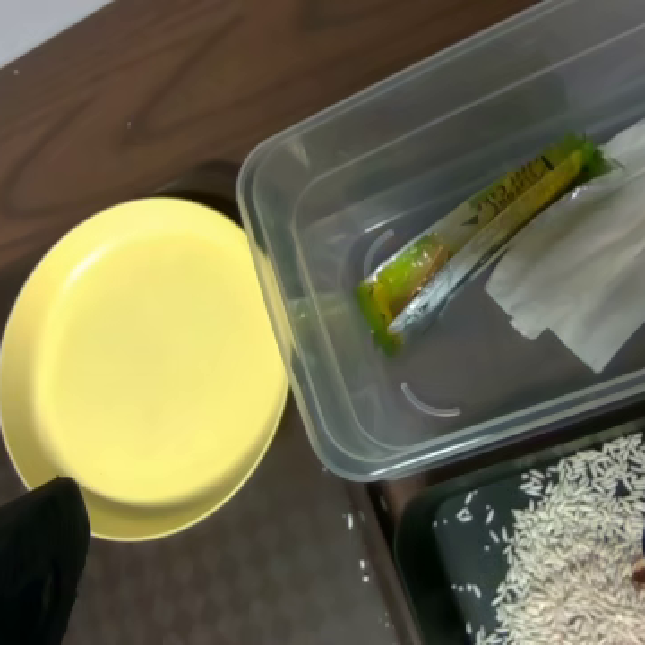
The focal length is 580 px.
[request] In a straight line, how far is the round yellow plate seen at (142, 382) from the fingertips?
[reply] From the end effector fingertips to the round yellow plate seen at (142, 382) it is 10.5 inches.
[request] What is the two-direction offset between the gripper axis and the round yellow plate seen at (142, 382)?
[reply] The in-plane displacement from the gripper axis to the round yellow plate seen at (142, 382) amounts to 4.9 inches left and 3.9 inches down.
